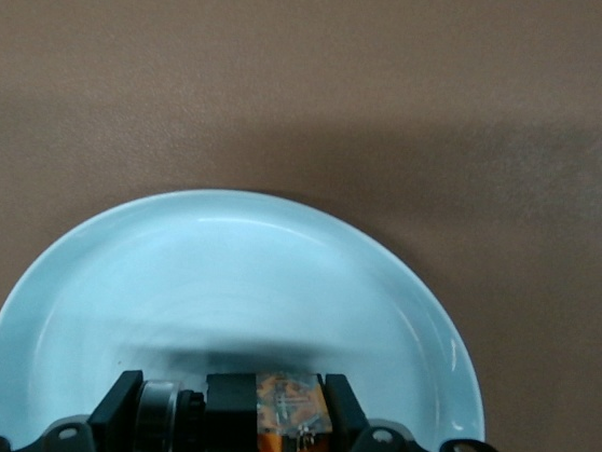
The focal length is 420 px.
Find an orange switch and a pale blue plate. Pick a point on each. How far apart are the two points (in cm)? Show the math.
Orange switch: at (268, 425), depth ~ 13.0 cm
Pale blue plate: at (235, 275), depth ~ 14.9 cm
Offset across the image ~ 4.7 cm
Depth offset = 14.9 - 13.0 = 1.9 cm
Distance = sqrt(offset across the image**2 + depth offset**2) = sqrt(4.7**2 + 1.9**2) = 5.1 cm
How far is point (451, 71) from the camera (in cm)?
13.6
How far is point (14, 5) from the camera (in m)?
0.145
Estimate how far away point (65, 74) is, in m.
0.148
